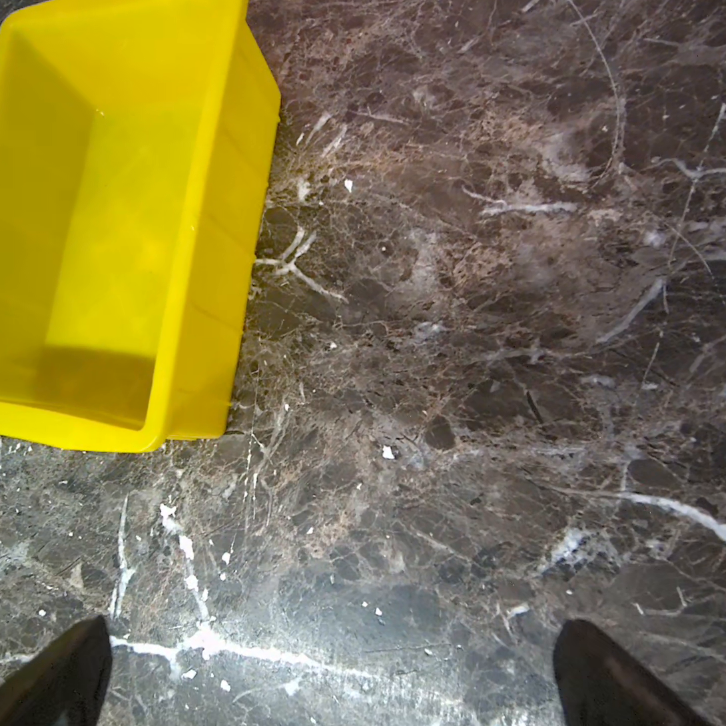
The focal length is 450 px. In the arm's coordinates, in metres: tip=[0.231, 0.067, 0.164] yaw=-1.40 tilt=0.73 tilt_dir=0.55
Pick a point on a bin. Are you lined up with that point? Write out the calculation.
Bin: pixel (82, 348)
Where the gripper would land if lowered vertically: (414, 543)
Error right in the image ≈ -0.225 m
Error up in the image ≈ 0.116 m
Image right, in the arm's axes = (cos(yaw), sin(yaw)) = (cos(-1.40), sin(-1.40)) = (0.170, -0.985)
Image up, in the arm's axes = (-sin(yaw), cos(yaw)) = (0.985, 0.170)
Move = error right · image right + error up · image up = -0.225 · (0.170, -0.985) + 0.116 · (0.985, 0.170) = (0.076, 0.241) m
Goal = tip + move = (0.231, 0.067) + (0.076, 0.241) = (0.307, 0.308) m
Length of the move = √(0.076² + 0.241²) = 0.253 m
Lined up (within 0.02 m)? 0.253 ≥ 0.02, so no
